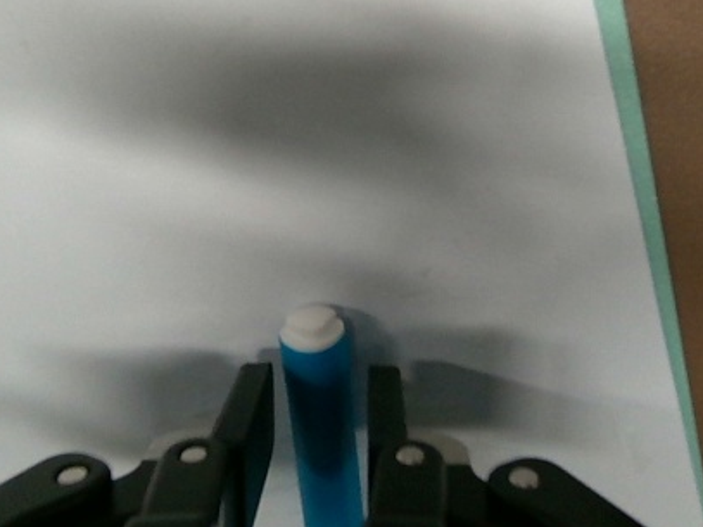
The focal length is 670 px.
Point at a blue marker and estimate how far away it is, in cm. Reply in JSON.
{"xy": [323, 422], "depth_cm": 15.6}
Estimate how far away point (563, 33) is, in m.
0.15
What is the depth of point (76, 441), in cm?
17.4
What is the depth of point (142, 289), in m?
0.16
